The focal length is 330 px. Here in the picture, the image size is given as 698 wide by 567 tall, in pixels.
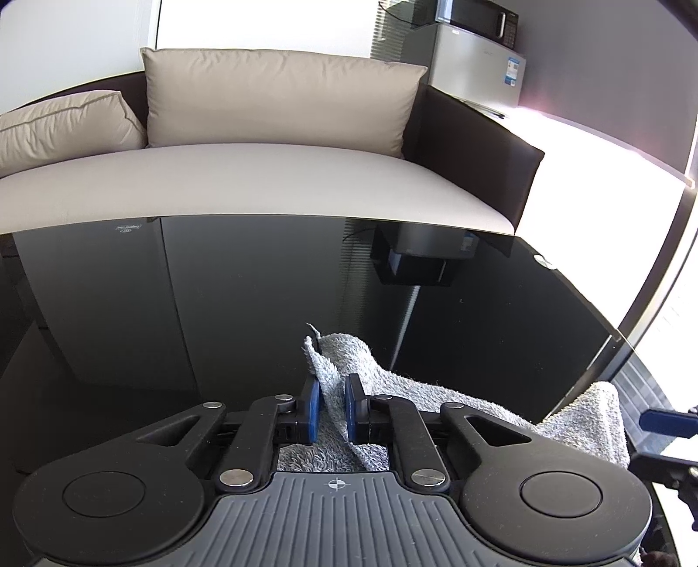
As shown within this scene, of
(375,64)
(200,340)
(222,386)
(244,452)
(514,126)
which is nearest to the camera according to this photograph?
(244,452)

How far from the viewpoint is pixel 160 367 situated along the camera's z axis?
200 mm

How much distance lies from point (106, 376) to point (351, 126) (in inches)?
41.81

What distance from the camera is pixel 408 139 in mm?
1133

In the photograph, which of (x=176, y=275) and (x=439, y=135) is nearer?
(x=176, y=275)

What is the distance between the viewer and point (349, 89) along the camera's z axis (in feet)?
2.991

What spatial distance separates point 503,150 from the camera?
0.725m

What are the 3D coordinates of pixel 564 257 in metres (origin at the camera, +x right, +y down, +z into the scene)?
(1.016, -0.231, 1.194)

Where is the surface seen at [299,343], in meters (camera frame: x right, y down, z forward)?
(-0.026, 0.024, 0.234)

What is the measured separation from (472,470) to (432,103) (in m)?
1.294

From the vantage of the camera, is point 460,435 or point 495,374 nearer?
point 460,435

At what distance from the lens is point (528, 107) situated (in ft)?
3.678

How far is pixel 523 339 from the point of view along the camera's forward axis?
26.8 cm

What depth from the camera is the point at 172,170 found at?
0.648m

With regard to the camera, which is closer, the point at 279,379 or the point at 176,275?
the point at 279,379

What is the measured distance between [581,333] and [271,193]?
54.5 cm

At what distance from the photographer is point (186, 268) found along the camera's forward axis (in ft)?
0.956

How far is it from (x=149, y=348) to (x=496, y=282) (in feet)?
1.144

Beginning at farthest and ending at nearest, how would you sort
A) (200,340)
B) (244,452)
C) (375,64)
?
1. (375,64)
2. (200,340)
3. (244,452)

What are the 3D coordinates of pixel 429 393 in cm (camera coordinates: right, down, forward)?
(6.1, 5.4, 20.2)

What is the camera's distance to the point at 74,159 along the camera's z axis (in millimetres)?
737

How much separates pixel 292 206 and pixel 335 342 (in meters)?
0.384

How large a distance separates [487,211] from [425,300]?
0.593 metres
